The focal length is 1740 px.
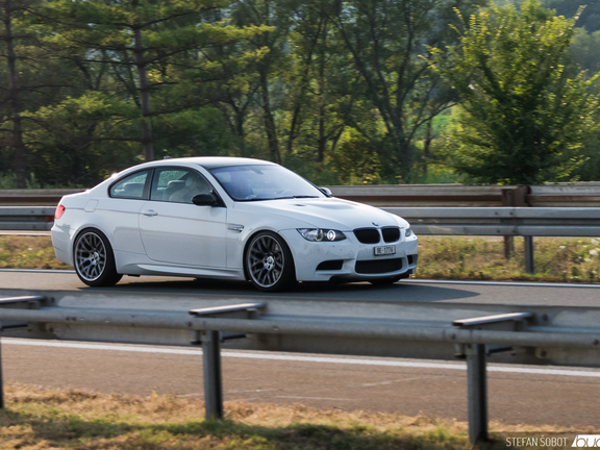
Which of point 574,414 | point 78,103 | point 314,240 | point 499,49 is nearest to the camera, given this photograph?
point 574,414

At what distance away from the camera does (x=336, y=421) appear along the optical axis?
991 centimetres

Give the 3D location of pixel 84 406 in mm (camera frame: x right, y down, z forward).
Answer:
(-1363, 1152, 11023)

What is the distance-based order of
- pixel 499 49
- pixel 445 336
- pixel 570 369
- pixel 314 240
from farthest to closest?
pixel 499 49 > pixel 314 240 > pixel 570 369 > pixel 445 336

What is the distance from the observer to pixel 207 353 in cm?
936

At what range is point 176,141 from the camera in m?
79.9

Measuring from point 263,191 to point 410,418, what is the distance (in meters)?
9.69

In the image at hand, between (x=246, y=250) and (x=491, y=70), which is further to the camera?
(x=491, y=70)

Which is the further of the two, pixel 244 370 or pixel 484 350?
pixel 244 370

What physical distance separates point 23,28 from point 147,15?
10.00 meters

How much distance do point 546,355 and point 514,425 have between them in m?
1.84

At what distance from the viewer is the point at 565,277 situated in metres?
21.5

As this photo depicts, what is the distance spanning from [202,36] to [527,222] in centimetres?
3932

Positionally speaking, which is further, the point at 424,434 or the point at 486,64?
the point at 486,64

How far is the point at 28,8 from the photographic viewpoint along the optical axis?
60026 mm

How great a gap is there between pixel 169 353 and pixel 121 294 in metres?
5.03

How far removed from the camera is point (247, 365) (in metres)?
13.7

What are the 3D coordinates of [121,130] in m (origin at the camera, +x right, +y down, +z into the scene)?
(-7.41, -3.91, 72.18)

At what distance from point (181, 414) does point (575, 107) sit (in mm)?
33063

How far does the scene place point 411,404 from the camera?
1104 centimetres

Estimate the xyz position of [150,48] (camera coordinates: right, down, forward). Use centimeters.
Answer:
(-523, -618, 6084)

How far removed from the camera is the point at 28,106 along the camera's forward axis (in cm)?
7656

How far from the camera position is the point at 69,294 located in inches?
398
